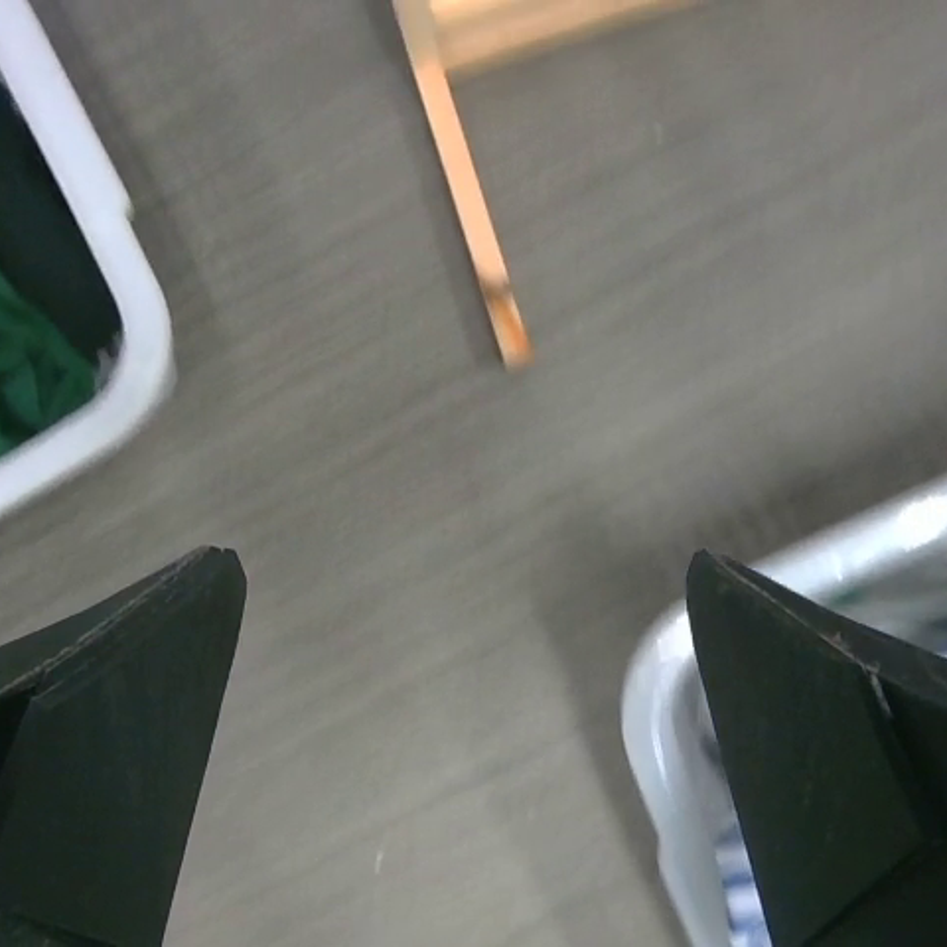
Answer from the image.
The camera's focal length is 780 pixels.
If the hand keeps moving straight where it points, how far until the fingertips are level with the black garment at (12, 198) (cm)? Answer in JSON.
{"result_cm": 18.3}
how far is the black garment at (12, 198) off the gripper centerline, left or right (cm)? Answer in JSON. Positive means right.
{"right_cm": -17.0}
